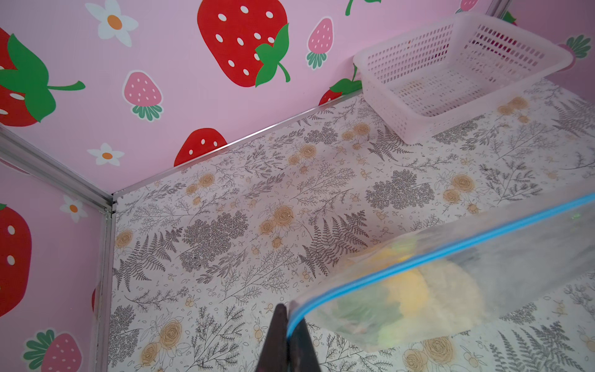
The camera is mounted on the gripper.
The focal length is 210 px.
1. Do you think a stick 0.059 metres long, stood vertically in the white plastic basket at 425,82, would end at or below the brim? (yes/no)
yes
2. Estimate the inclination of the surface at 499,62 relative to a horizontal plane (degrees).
82°
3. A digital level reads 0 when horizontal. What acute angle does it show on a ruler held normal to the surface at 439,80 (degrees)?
89°
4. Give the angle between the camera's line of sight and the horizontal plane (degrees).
56°
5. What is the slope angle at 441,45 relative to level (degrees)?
78°
